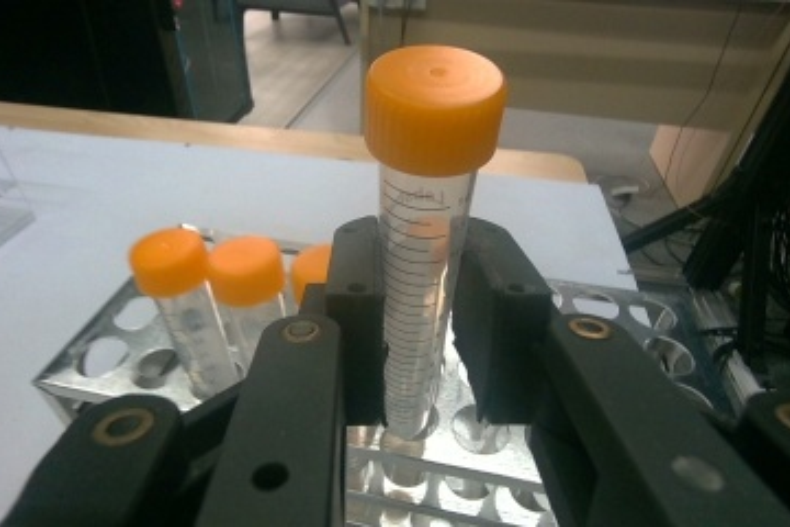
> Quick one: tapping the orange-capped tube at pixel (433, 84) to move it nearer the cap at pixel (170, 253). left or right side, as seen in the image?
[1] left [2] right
2
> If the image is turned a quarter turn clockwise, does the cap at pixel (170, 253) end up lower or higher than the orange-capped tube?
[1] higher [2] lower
1
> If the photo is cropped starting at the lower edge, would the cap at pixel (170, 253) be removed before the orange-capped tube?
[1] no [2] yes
2
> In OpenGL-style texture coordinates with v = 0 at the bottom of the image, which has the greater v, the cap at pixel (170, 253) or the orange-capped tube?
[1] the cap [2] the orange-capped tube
2
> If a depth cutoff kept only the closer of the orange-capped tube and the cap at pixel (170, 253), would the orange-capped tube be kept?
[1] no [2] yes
2
